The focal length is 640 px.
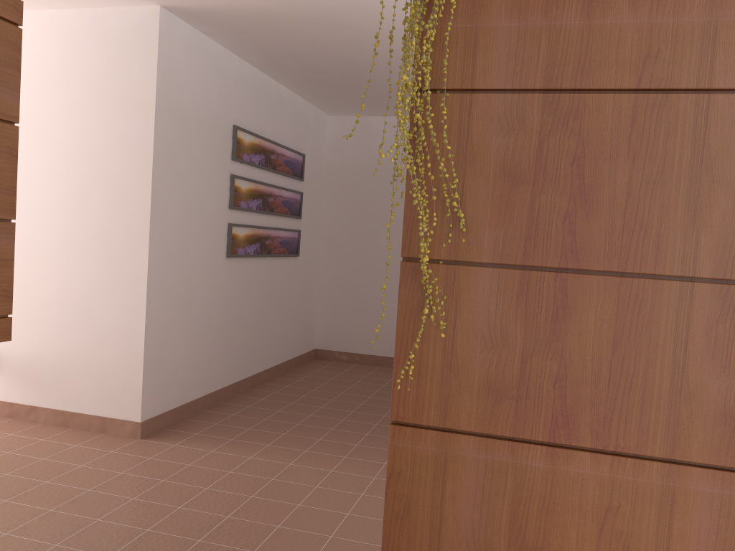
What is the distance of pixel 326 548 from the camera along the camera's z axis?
255 cm

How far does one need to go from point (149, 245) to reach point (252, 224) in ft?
4.43

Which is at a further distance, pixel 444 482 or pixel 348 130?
pixel 348 130

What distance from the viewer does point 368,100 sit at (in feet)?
18.6

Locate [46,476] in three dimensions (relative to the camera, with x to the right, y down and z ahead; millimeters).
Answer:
(-1563, 976, 3098)

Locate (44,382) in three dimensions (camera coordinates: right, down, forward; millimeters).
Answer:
(-1975, 657, 3897)

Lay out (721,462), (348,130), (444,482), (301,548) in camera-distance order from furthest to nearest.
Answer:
(348,130)
(301,548)
(444,482)
(721,462)

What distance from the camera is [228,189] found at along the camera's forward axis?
14.9 feet

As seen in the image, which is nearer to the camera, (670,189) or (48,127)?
(670,189)

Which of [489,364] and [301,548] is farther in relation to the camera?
[301,548]

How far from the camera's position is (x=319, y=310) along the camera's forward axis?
6.60 m

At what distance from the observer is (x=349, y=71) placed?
474cm

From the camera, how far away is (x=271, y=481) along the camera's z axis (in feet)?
10.5

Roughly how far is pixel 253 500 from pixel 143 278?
147 centimetres

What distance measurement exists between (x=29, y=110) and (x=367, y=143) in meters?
3.28

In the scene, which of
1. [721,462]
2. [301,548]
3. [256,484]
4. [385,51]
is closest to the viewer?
[721,462]

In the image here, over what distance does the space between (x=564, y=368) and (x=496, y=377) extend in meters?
0.15

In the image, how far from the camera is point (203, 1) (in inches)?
137

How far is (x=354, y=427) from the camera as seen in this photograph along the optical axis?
424cm

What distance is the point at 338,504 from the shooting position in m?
2.99

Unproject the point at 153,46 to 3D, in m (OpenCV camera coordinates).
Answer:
(-1.22, -1.31, 3.62)

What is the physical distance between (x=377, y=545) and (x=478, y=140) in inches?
71.9

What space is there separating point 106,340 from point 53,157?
1.15 m
